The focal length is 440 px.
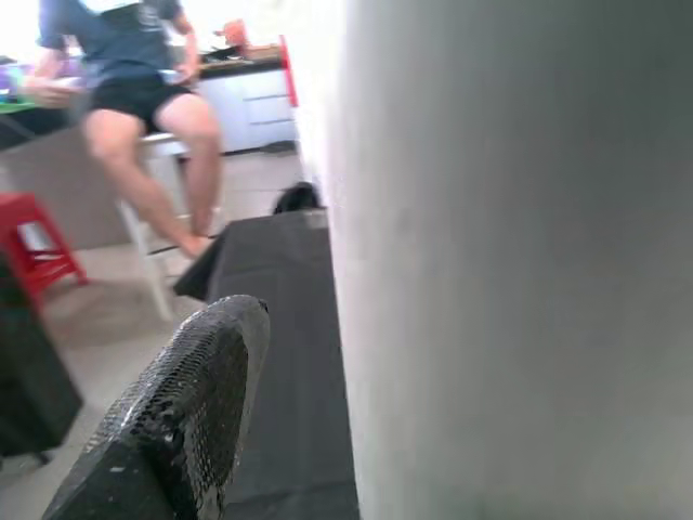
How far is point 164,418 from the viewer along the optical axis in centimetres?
6.1

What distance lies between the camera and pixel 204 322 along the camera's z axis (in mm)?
84

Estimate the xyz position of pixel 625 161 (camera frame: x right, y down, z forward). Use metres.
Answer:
(0.033, -0.011, 0.052)

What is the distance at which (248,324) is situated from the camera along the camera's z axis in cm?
8.4

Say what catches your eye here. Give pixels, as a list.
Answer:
- red stool (33,255)
- pale white leg (508,260)
- seated person (140,108)

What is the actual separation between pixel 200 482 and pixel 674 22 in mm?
84

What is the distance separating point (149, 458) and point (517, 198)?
0.061 metres

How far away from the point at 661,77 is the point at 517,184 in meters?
0.019

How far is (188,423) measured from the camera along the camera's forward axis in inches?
2.47

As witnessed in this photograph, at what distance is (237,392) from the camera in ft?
0.256

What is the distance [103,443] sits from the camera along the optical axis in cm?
6.1

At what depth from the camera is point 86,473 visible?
0.059m

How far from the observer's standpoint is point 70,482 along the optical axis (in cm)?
5.9

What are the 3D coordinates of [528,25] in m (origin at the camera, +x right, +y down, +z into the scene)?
(0.023, -0.029, 0.055)
